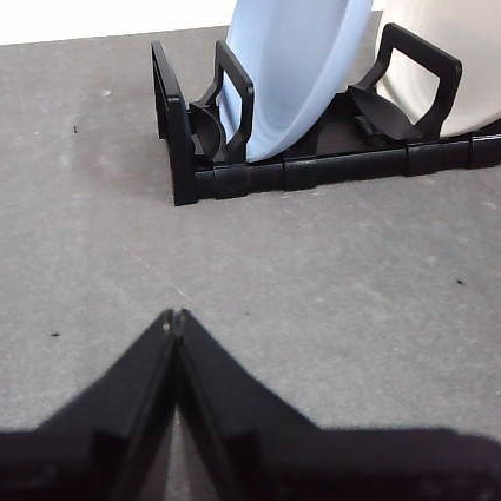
1. Using the camera on my hand, how far up or down is the yellow plate at (473, 30) from where I point (millimetres)? A rough figure will do. Reply in plain English.
62 millimeters up relative to the gripper axis.
2. Calculate the gripper-frame translation, excluding approach, that aligns the gripper with the blue plate at (308, 41). Measure in millimetres. A rough figure will do. Reply in plain English.
Shift it 91 millimeters right and 56 millimeters up.
3. How far ahead along the tool axis is the blue plate at (308, 41) from the TCP (millimetres)? A rough figure will do. Reply in plain English.
It's 286 millimeters.
4. What is the projected distance from the fingertips to the yellow plate at (473, 30) along the approach direction (millimetres)? A rough figure will do. Reply in plain English.
326 millimeters along the approach axis.
